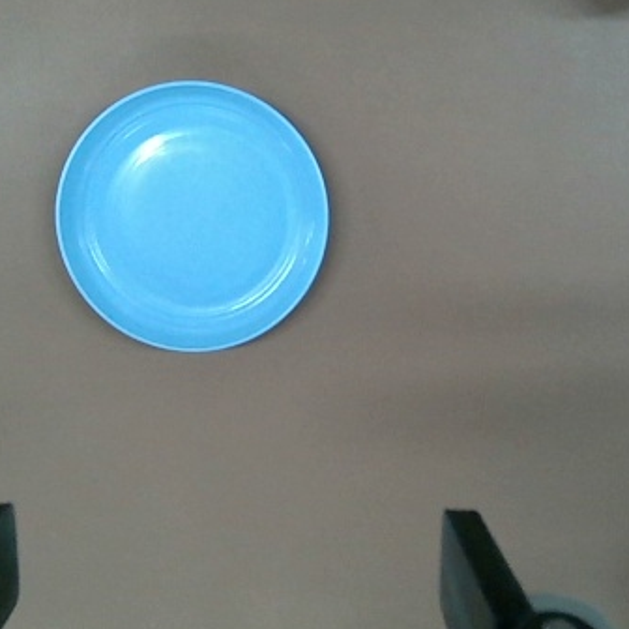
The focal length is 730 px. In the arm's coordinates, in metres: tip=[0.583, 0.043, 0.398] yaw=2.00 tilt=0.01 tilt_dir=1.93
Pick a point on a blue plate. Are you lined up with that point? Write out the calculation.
Blue plate: at (193, 203)
Where the gripper would land: (260, 280)
Gap right in the picture ≈ -0.050 m
Gap up in the picture ≈ 0.060 m
Picture right, in the arm's axes = (cos(yaw), sin(yaw)) = (cos(2.00), sin(2.00)) = (-0.416, 0.909)
Picture up, in the arm's axes = (-sin(yaw), cos(yaw)) = (-0.909, -0.416)
Move = gap right * picture right + gap up * picture up = -0.050 * (-0.416, 0.909) + 0.060 * (-0.909, -0.416) = (-0.034, -0.070) m
Goal = tip + move = (0.583, 0.043) + (-0.034, -0.070) = (0.549, -0.027) m
Length of the move = sqrt((-0.034)^2 + (-0.070)^2) = 0.078 m
Lined up (within 0.02 m)? 0.078 >= 0.02, so no
